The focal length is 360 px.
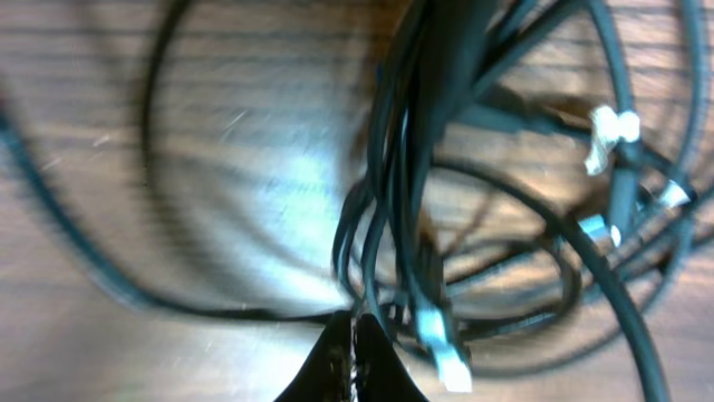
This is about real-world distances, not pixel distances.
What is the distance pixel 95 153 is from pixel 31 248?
5.6 centimetres

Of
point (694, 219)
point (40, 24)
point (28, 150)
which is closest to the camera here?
point (40, 24)

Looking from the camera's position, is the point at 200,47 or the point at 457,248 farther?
the point at 457,248

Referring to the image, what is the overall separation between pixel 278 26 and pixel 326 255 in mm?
78

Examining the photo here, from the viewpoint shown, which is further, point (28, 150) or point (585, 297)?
point (585, 297)

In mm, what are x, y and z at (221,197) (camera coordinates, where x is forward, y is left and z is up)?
(113, 43, 1)

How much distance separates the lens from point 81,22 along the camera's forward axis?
3.17 inches

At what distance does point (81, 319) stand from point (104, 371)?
0.162ft

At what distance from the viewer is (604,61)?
0.09 m

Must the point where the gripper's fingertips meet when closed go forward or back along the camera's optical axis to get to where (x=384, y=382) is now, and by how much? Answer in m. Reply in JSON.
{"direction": "back", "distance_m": 0.036}

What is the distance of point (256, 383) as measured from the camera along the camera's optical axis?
0.20 meters

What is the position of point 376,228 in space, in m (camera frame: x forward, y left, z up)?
(0.120, -0.006, -0.009)

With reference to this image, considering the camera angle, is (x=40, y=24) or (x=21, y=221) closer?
(x=40, y=24)

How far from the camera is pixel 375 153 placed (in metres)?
0.10

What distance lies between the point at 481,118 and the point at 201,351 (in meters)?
0.16

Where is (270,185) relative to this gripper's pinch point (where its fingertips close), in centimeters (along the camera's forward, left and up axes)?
(1.6, 2.6, 3.9)

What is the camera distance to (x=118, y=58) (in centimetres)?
8.6

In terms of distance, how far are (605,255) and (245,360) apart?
0.547ft

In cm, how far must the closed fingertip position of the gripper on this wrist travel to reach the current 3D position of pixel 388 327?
6.9

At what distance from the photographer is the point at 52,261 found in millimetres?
131

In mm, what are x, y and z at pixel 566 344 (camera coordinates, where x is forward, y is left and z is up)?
(178, -103, -71)

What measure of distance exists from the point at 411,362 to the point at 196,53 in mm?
169

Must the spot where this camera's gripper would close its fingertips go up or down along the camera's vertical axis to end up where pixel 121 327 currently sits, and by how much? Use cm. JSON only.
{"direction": "down", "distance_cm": 2.3}

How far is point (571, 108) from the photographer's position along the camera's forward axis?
9.6 cm

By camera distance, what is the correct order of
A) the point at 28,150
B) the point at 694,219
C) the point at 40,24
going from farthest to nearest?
1. the point at 694,219
2. the point at 28,150
3. the point at 40,24

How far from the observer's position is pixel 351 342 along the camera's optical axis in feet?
0.24

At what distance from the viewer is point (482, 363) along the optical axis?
0.19 m
